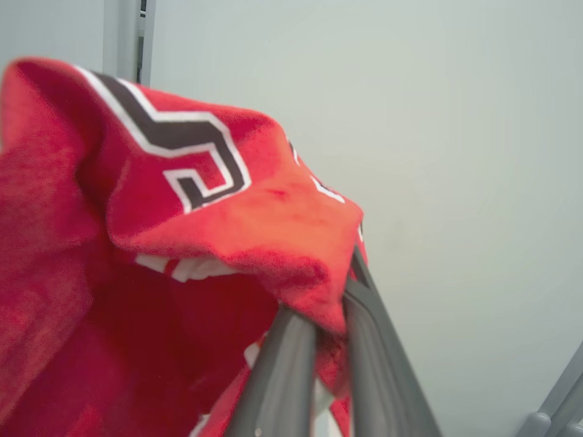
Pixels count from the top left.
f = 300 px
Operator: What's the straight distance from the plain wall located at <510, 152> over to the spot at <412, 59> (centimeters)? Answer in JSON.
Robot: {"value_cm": 21.4}
